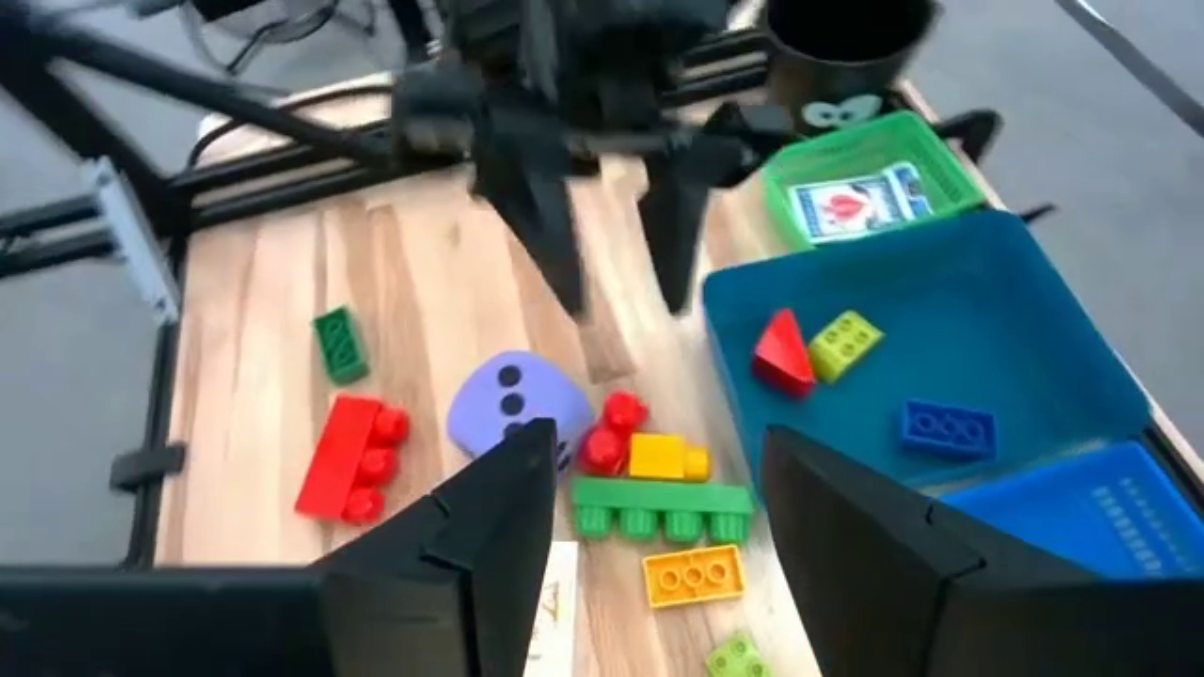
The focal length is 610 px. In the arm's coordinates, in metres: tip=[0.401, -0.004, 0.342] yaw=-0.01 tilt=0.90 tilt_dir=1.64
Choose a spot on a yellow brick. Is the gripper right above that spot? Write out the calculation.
Yellow brick: pixel (845, 339)
Spot straight below the gripper: (666, 637)
Gap right in the picture ≈ 0.151 m
Gap up in the picture ≈ 0.209 m
Picture right, in the arm's axes = (cos(yaw), sin(yaw)) = (cos(-0.01), sin(-0.01)) = (1.000, -0.010)
Picture up, in the arm's axes = (-sin(yaw), cos(yaw)) = (0.010, 1.000)
Move = gap right × picture right + gap up × picture up = 0.151 × (1.000, -0.010) + 0.209 × (0.010, 1.000) = (0.153, 0.207) m
Goal = tip + move = (0.401, -0.004) + (0.153, 0.207) = (0.554, 0.203) m
Distance to move = √(0.153² + 0.207²) = 0.257 m
Lined up (within 0.02 m)? 0.257 ≥ 0.02, so no
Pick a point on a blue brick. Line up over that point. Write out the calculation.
Blue brick: pixel (935, 427)
Spot straight below the gripper: (666, 637)
Gap right in the picture ≈ 0.202 m
Gap up in the picture ≈ 0.135 m
Picture right, in the arm's axes = (cos(yaw), sin(yaw)) = (cos(-0.01), sin(-0.01)) = (1.000, -0.010)
Picture up, in the arm's axes = (-sin(yaw), cos(yaw)) = (0.010, 1.000)
Move = gap right × picture right + gap up × picture up = 0.202 × (1.000, -0.010) + 0.135 × (0.010, 1.000) = (0.203, 0.133) m
Goal = tip + move = (0.401, -0.004) + (0.203, 0.133) = (0.604, 0.129) m
Distance to move = √(0.203² + 0.133²) = 0.243 m
Lined up before the move (within 0.02 m)? 0.243 ≥ 0.02, so no
